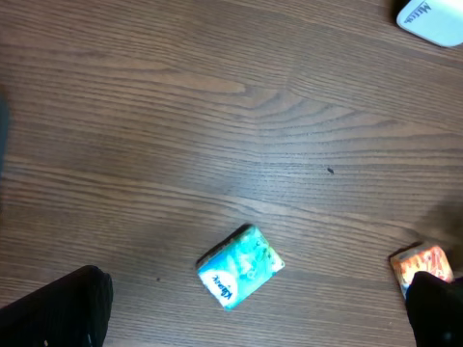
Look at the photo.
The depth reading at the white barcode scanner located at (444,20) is 34.3 centimeters.
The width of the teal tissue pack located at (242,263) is 7.3 centimeters.
